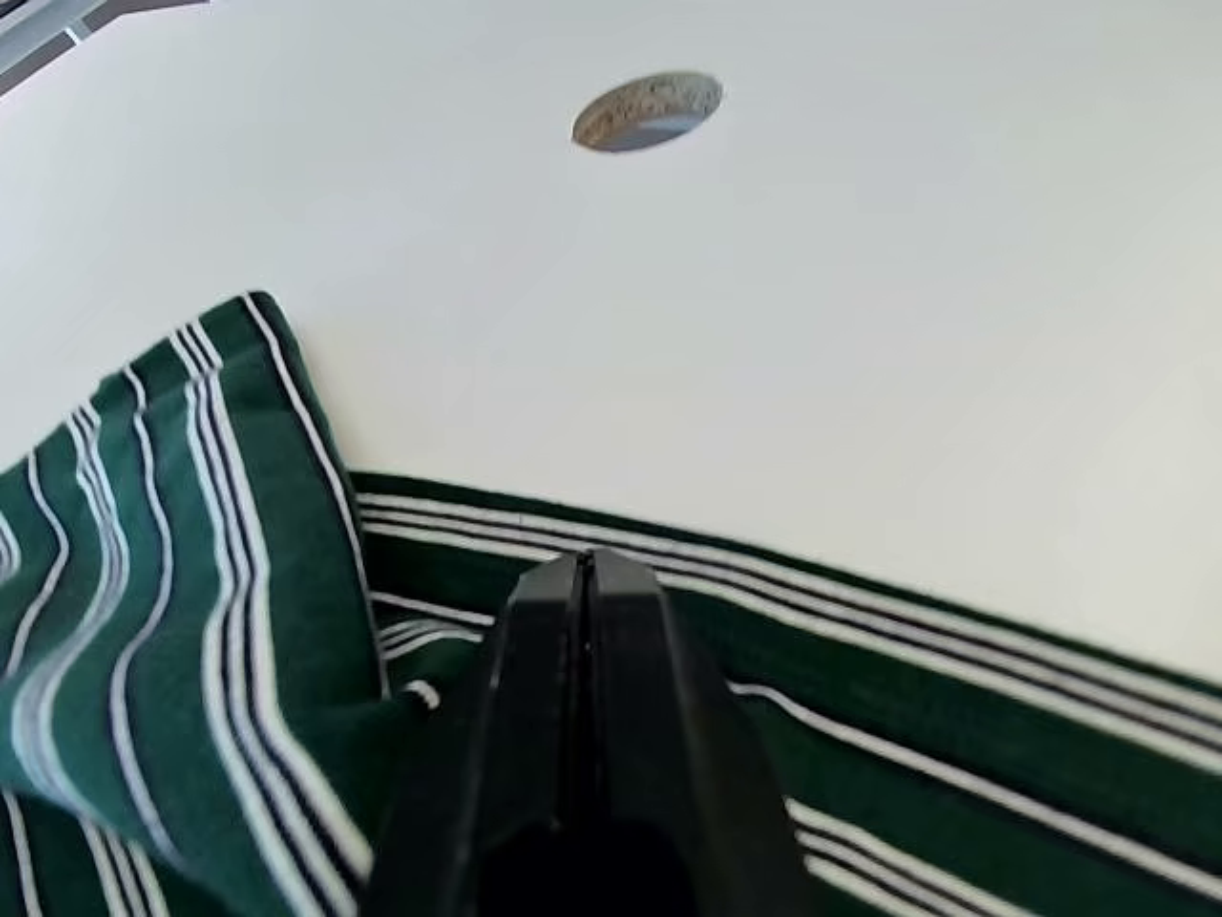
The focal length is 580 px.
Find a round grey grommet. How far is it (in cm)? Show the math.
Location: (648, 113)
Edges: (571, 137), (723, 86)
Size in the image = √((723 − 571)² + (137 − 86)²) = 160 px
True size ≈ 5.7 cm
Distance = focal length × true size ÷ size in the image = 580 × 5.7 ÷ 160 = 20.7 cm
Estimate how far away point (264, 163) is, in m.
0.261
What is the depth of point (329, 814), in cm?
7.5
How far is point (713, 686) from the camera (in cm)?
6.3
